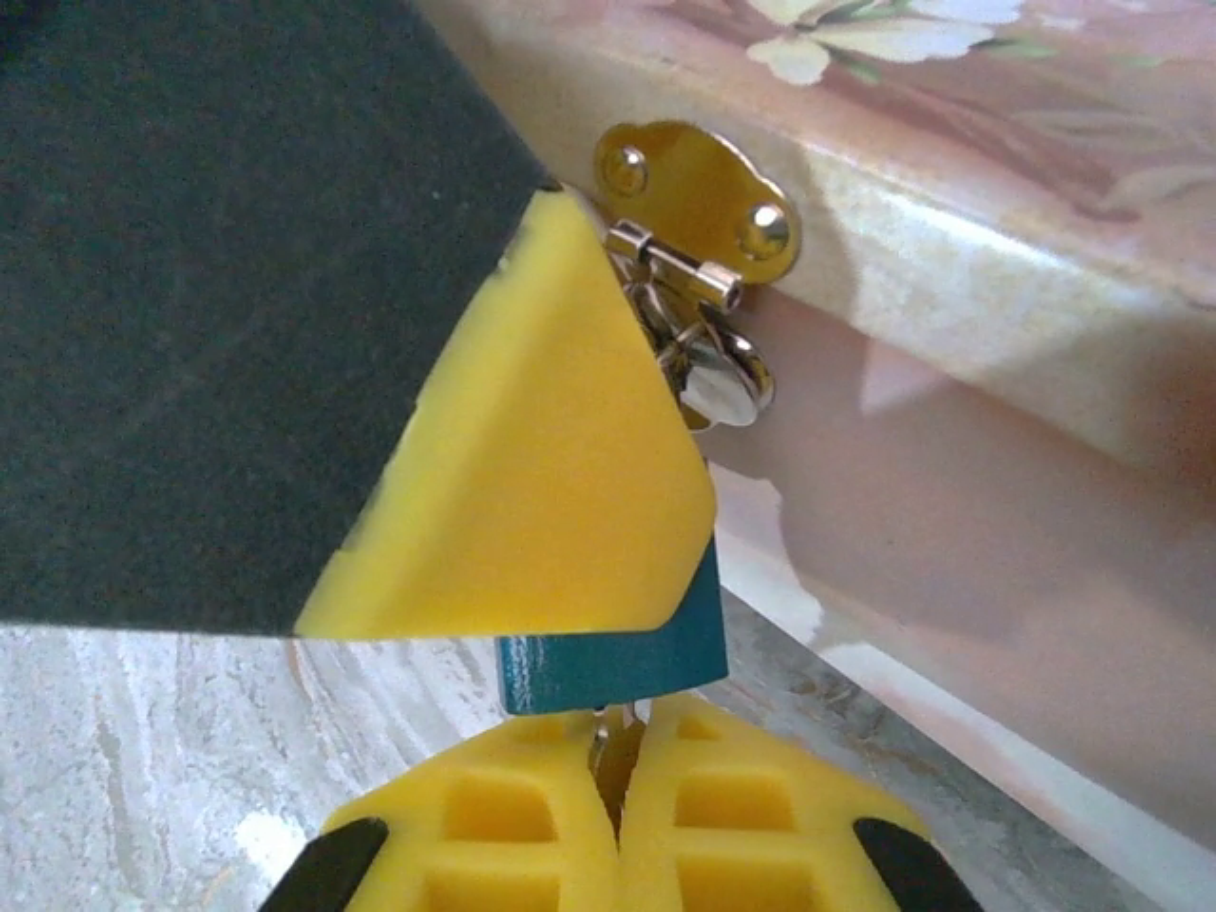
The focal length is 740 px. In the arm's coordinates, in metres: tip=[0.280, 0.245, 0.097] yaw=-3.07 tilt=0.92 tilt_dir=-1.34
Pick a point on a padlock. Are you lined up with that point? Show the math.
Padlock: at (614, 665)
Spot straight below the gripper: (618, 737)
Error right in the image ≈ 0.003 m
Error up in the image ≈ 0.005 m
Image right, in the arm's axes = (cos(yaw), sin(yaw)) = (cos(-3.07), sin(-3.07)) = (-0.997, -0.072)
Image up, in the arm's axes = (-sin(yaw), cos(yaw)) = (0.072, -0.997)
Move = error right · image right + error up · image up = 0.003 · (-0.997, -0.072) + 0.005 · (0.072, -0.997) = (-0.003, -0.005) m
Target = tip + move = (0.280, 0.245) + (-0.003, -0.005) = (0.277, 0.240) m
Distance to move = √((-0.003)² + (-0.005)²) = 0.006 m
Lined up (within 0.02 m)? 0.006 < 0.02, so yes
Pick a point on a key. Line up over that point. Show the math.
Key: at (605, 736)
Spot straight below the gripper: (618, 737)
Error right in the image ≈ 0.001 m
Error up in the image ≈ -0.002 m
Image right, in the arm's axes = (cos(yaw), sin(yaw)) = (cos(-3.07), sin(-3.07)) = (-0.997, -0.072)
Image up, in the arm's axes = (-sin(yaw), cos(yaw)) = (0.072, -0.997)
Move = error right · image right + error up · image up = 0.001 · (-0.997, -0.072) + (-0.002) · (0.072, -0.997) = (-0.001, 0.002) m
Target = tip + move = (0.280, 0.245) + (-0.001, 0.002) = (0.279, 0.247) m
Distance to move = √((-0.001)² + 0.002²) = 0.002 m
Lined up before the move (within 0.02 m)? 0.002 < 0.02, so yes
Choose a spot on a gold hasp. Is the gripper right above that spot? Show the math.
Gold hasp: at (696, 198)
Spot straight below the gripper: (618, 737)
Error right in the image ≈ 0.017 m
Error up in the image ≈ 0.046 m
Image right, in the arm's axes = (cos(yaw), sin(yaw)) = (cos(-3.07), sin(-3.07)) = (-0.997, -0.072)
Image up, in the arm's axes = (-sin(yaw), cos(yaw)) = (0.072, -0.997)
Move = error right · image right + error up · image up = 0.017 · (-0.997, -0.072) + 0.046 · (0.072, -0.997) = (-0.014, -0.047) m
Target = tip + move = (0.280, 0.245) + (-0.014, -0.047) = (0.266, 0.198) m
Distance to move = √((-0.014)² + (-0.047)²) = 0.049 m
Lined up (within 0.02 m)? 0.049 ≥ 0.02, so no
